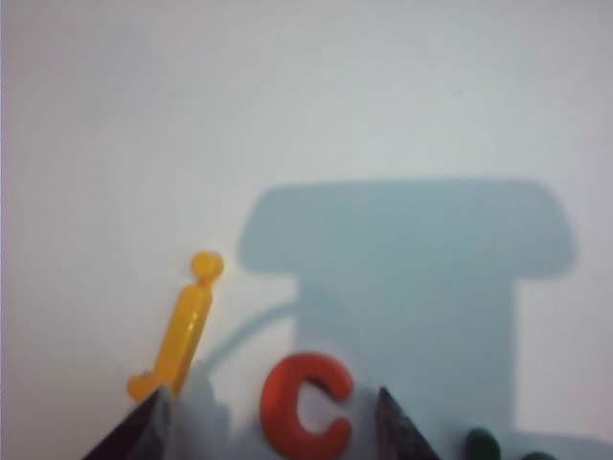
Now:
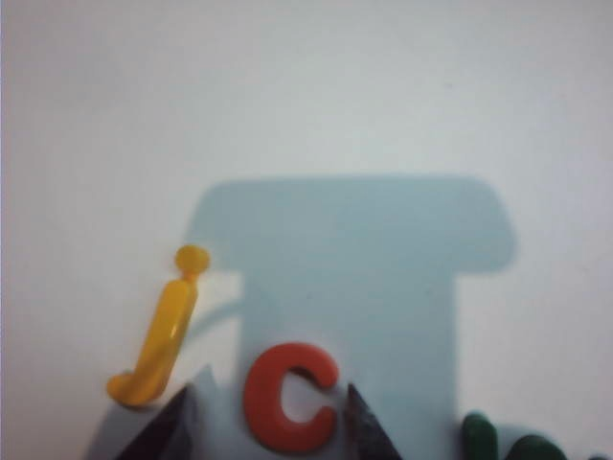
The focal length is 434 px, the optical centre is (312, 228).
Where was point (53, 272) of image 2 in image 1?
[108, 302]
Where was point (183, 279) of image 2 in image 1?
moved
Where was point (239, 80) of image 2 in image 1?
[268, 138]
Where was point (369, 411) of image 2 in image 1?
on the gripper
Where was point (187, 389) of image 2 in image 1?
on the gripper
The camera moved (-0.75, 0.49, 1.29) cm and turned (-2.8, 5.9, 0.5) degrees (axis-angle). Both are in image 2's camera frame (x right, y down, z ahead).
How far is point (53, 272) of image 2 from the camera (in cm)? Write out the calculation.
Match in image 1: (108, 302)
Lens distortion: small
Without the rotation = (108, 302) rotated by (2.8, -5.9, -0.5) degrees = (53, 286)
Disparity in y = 286 - 272 = 14 px
Pixels from centre = 286 - 228 = 58 px
Depth = (focal length * move down - pixels from centre * move ahead) / disparity = (434 * 0.49 - 58 * 1.29) / 14 = (212.66 - 74.82) / 14 = 137.84 / 14 = 9.8 cm
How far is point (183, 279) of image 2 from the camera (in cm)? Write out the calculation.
Match in image 1: it moved, so can't triangulate
Estimated depth ≈ 10.1 cm
